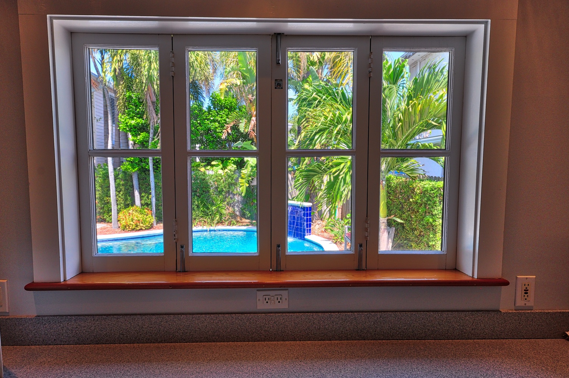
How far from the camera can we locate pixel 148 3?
1114 millimetres

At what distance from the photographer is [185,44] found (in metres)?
1.27

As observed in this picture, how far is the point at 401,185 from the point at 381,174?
0.35ft

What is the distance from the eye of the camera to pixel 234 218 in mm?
1336

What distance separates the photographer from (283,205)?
4.36 feet

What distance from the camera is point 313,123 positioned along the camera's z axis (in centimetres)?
133

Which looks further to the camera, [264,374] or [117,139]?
[117,139]

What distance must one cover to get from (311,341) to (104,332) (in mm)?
835

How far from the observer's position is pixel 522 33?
3.94 ft

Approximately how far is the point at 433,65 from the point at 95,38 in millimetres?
1453

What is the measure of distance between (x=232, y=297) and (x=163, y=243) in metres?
0.39

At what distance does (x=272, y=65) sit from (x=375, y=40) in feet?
1.50

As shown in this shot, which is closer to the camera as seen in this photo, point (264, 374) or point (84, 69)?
point (264, 374)

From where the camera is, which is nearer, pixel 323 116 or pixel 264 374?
pixel 264 374

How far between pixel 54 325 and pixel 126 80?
1042 mm

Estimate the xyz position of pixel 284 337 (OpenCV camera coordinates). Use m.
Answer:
(0.00, 0.60, 1.21)

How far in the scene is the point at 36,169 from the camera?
3.71 feet

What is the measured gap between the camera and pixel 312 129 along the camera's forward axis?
133cm

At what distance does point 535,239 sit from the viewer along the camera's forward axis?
4.13 ft

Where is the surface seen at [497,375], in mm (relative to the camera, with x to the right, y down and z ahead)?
(722, 633, 1029)

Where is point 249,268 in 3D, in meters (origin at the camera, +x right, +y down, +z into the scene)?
(-0.16, 0.36, 1.34)
